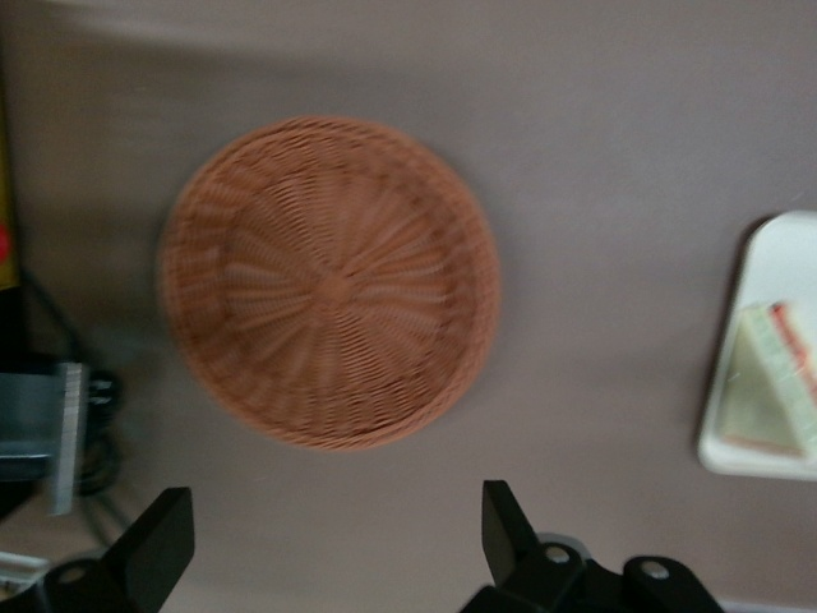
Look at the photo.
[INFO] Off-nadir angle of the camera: 13°
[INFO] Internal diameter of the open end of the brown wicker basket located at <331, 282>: 0.276 m
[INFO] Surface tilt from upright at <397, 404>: 45°
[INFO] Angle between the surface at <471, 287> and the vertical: 39°
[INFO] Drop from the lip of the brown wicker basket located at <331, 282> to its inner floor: 0.042 m
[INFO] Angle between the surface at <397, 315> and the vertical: 87°
